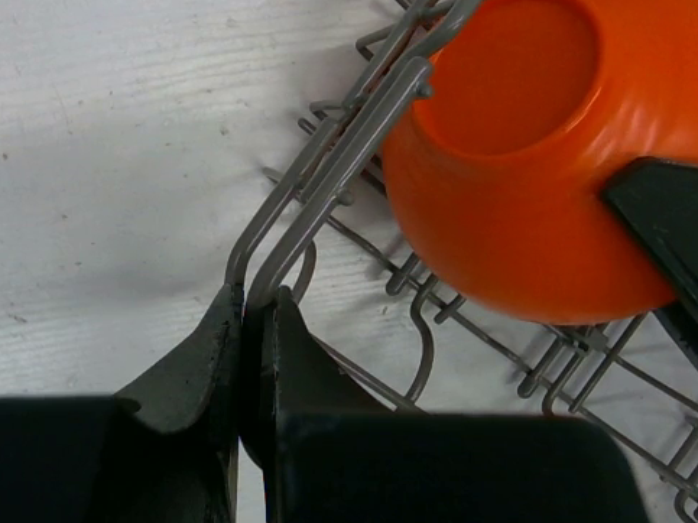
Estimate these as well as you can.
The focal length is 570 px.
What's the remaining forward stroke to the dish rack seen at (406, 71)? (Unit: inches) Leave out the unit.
1.0
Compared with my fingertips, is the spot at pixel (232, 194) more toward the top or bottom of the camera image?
top
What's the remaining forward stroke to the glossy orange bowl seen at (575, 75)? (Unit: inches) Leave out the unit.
1.2
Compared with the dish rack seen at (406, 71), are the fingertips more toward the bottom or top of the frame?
bottom
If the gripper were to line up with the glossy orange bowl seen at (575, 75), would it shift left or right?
right
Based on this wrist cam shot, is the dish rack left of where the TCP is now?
nope
